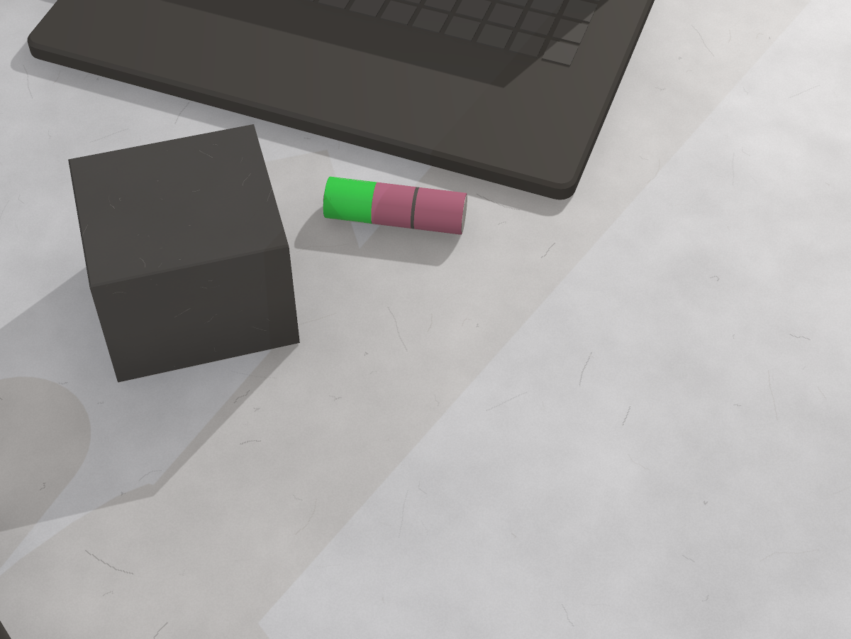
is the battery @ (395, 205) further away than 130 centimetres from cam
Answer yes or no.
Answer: No
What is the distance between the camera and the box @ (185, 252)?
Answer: Depth: 60.0 centimetres.
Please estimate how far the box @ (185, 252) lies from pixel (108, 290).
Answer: It's about 3.6 centimetres.
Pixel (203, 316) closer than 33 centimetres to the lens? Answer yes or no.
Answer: No
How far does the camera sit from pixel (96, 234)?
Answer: About 60.6 centimetres from the camera.
